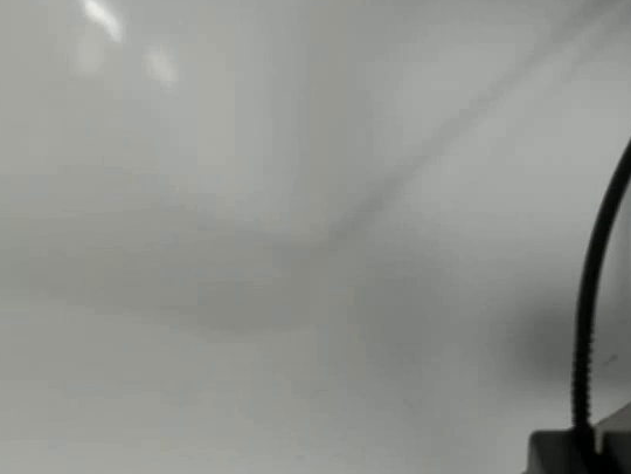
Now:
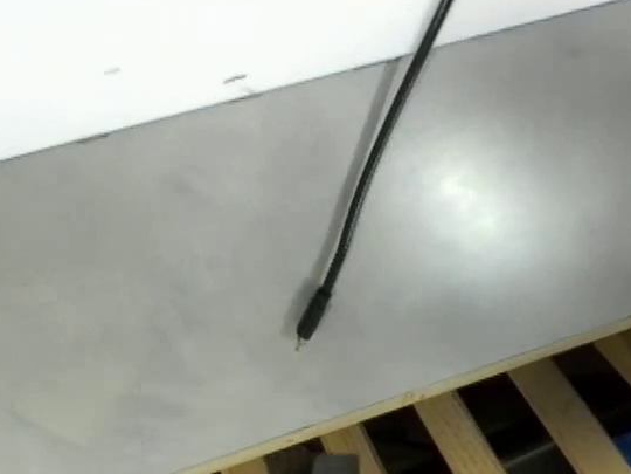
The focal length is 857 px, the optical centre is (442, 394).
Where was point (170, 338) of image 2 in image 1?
out of view
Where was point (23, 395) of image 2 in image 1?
out of view
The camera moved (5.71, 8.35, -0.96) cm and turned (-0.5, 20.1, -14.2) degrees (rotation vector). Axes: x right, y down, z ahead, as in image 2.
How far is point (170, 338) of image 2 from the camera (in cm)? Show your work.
Same point in image 1: out of view, so can't triangulate
Depth ≈ 31.0 cm
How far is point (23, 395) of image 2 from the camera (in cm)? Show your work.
Same point in image 1: out of view, so can't triangulate
Depth ≈ 30.0 cm
